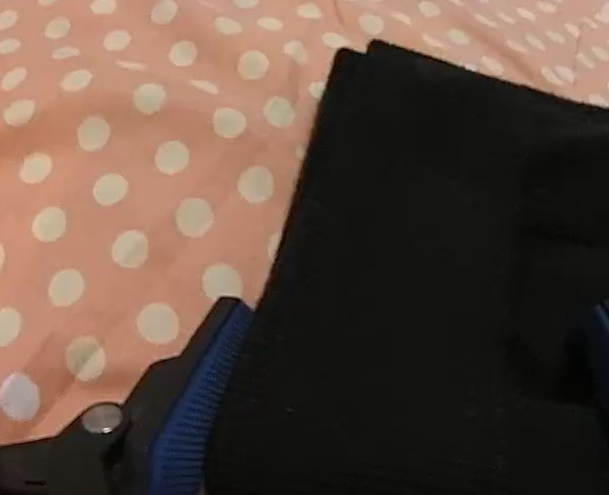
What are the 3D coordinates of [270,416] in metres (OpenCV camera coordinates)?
(-0.007, 0.029, 0.093)

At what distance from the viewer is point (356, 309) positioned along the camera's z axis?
0.11 meters

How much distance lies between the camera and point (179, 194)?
0.447ft

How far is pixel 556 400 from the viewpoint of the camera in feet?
0.33

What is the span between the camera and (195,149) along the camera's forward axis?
5.64 inches

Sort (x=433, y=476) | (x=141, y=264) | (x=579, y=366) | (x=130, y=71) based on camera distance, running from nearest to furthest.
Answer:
(x=433, y=476), (x=579, y=366), (x=141, y=264), (x=130, y=71)

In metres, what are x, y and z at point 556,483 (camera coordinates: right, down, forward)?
(0.040, 0.041, 0.080)

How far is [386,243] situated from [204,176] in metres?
0.05

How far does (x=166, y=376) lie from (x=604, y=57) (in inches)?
8.50

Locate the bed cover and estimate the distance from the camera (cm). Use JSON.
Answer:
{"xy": [28, 87], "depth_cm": 14.9}

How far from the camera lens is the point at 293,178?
142 mm

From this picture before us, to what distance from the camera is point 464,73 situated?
5.65 inches

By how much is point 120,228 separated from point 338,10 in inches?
4.58

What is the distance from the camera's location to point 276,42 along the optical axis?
0.17m

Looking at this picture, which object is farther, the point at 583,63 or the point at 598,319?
the point at 583,63

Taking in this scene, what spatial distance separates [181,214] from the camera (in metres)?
0.13

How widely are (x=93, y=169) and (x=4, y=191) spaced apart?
1.02 inches

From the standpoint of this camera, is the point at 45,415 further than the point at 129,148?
No
